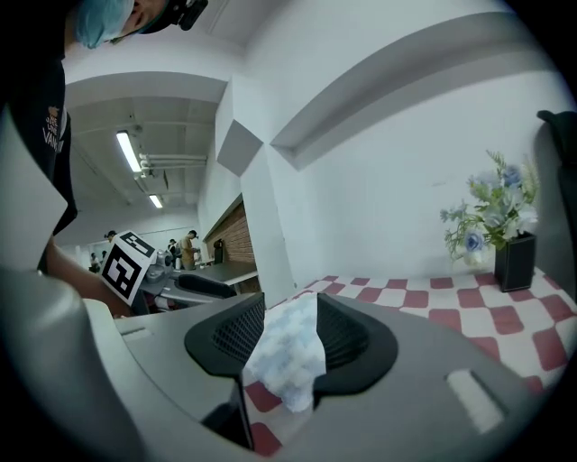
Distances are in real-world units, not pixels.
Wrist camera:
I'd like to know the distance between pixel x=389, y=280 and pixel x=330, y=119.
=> 72.1 centimetres
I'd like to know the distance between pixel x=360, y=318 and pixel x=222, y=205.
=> 187.5 centimetres
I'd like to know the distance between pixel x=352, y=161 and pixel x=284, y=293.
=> 72.6 centimetres
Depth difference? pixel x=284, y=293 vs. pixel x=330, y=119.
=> 17.1 centimetres
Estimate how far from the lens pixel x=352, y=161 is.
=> 50.0 centimetres
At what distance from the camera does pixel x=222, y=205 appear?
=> 165.4 centimetres
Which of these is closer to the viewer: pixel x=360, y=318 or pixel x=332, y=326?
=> Pixel x=360, y=318
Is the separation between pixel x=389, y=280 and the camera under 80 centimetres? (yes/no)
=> Yes
